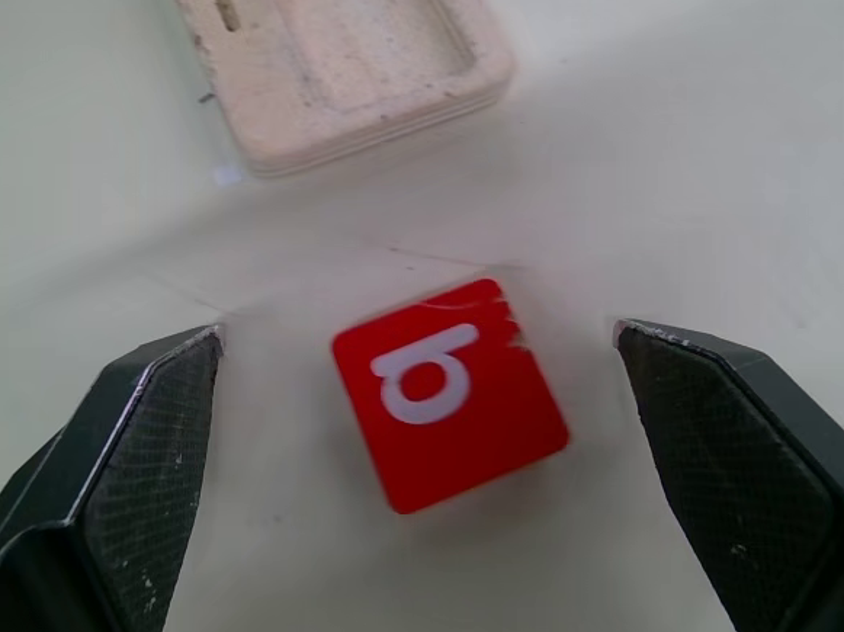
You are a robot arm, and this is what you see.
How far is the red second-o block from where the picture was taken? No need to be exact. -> 93 mm
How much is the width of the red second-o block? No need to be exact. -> 31 mm
